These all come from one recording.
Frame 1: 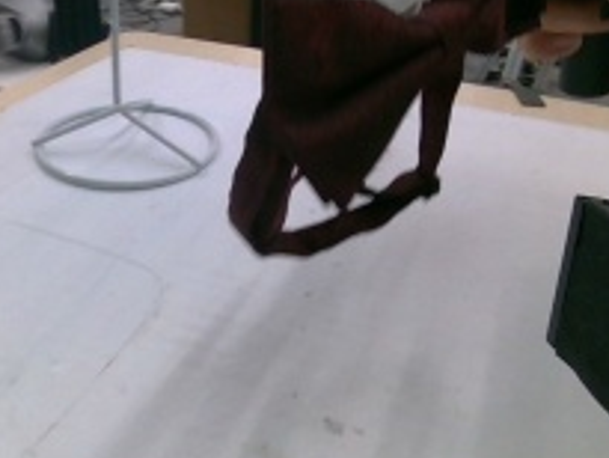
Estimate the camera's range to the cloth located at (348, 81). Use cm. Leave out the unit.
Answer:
18.1
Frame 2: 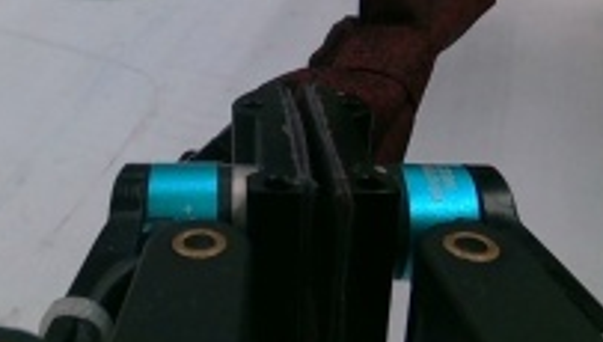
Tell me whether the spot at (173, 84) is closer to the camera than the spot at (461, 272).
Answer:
No
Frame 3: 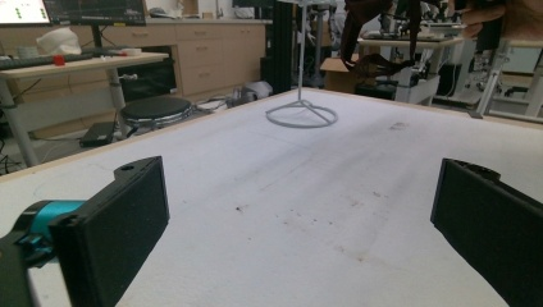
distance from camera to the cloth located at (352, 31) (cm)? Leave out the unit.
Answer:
30.8
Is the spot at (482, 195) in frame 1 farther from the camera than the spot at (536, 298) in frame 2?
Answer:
Yes
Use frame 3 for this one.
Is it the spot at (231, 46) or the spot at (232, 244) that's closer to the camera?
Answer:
spot at (232, 244)
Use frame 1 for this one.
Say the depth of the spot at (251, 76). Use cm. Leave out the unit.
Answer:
60.2
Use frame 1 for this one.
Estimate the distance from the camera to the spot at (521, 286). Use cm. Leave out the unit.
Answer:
37.2
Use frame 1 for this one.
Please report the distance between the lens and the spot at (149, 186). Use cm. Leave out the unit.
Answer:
41.7
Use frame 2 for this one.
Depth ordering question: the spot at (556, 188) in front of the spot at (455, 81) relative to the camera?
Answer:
Yes
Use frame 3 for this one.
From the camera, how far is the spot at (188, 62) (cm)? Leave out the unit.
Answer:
283.1
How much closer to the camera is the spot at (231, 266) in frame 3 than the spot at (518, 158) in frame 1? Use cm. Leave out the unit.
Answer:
29.5
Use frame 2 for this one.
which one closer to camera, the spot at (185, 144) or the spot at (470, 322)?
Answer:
spot at (470, 322)
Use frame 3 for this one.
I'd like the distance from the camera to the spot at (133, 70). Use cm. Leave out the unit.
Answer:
241.1
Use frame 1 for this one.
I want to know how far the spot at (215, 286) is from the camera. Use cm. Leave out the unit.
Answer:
34.1
